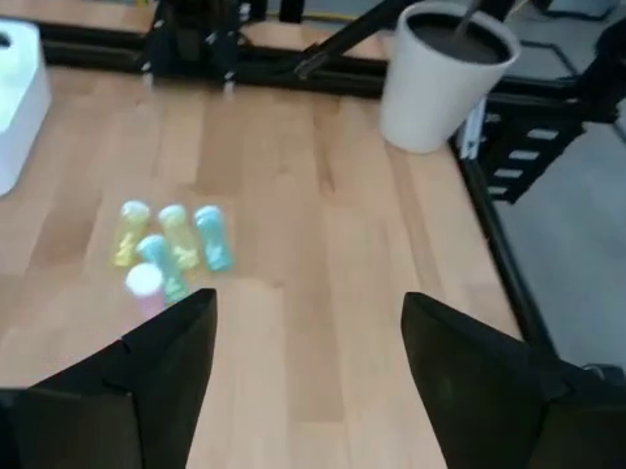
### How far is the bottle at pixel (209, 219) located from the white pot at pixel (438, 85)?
approx. 29 cm

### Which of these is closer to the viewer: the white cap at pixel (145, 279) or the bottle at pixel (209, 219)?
the white cap

